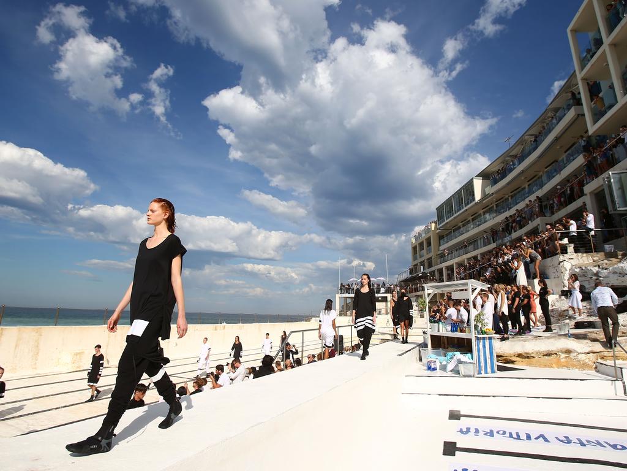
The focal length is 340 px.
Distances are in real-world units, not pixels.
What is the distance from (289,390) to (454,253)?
134 feet

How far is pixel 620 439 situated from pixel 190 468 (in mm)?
5276

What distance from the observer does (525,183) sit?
101 ft

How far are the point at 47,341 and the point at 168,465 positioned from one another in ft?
50.2

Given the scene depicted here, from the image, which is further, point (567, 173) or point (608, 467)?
point (567, 173)

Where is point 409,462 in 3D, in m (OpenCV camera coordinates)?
(1.02, 2.40, 3.56)

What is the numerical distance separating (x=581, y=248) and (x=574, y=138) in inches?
503

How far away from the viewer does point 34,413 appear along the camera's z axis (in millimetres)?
8734

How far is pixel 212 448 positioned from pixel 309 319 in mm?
38986

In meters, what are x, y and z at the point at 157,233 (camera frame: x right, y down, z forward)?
(-1.29, -0.01, 2.77)

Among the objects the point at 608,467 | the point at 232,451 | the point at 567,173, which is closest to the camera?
the point at 232,451

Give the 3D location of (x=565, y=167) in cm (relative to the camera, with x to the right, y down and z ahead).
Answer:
(1611, -436, 2148)

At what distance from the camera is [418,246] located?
56594 millimetres

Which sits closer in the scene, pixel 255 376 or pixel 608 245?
pixel 255 376

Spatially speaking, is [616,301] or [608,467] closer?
[608,467]

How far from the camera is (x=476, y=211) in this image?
39.9 metres

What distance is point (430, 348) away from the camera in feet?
30.2

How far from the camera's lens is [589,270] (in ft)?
41.2

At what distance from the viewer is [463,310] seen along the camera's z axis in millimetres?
10656

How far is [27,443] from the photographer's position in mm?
2086

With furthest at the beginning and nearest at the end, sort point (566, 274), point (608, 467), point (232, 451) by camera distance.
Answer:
point (566, 274) → point (608, 467) → point (232, 451)

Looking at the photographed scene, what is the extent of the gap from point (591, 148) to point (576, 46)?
22.1ft

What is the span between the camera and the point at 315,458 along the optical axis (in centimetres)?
303
